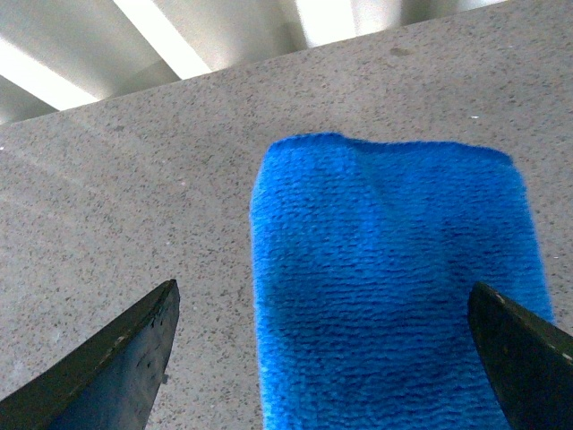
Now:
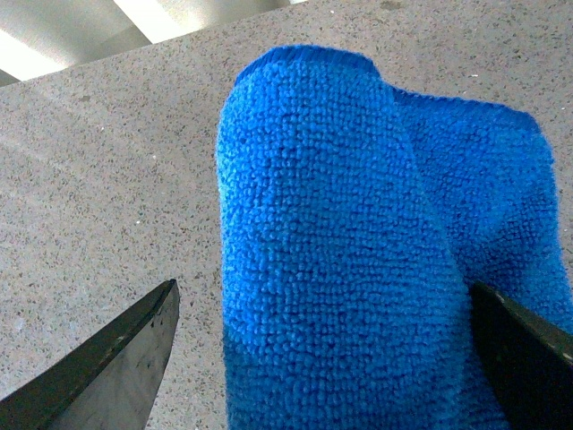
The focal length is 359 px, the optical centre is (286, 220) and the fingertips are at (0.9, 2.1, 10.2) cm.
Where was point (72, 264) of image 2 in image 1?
[106, 280]
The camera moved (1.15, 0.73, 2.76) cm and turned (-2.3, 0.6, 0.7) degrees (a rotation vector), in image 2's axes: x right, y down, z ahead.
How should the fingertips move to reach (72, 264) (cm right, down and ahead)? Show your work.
Same point in image 1: (106, 280)
Lens distortion: small
Corrected for the turn = (106, 280) rotated by (2.3, -0.6, -0.7) degrees = (103, 268)
Shift in x = 103 - 72 = 31 px
Pixels from centre = 103 - 286 = -183 px
Depth = (focal length * move right - pixels from centre * move ahead) / shift = (359 * 1.15 - (-183) * 2.76) / 31 = (412.85 - (-505.08)) / 31 = 917.93 / 31 = 29.6 cm
Right of the camera: about -17.8 cm
Down from the camera: about 3.7 cm
From the fingertips = (right, down, depth) - fingertips = (-17.8, 3.7, 29.6) - (0.9, 2.1, 10.2) = (-18.7, 1.6, 19.4) cm
Between the fingers? no
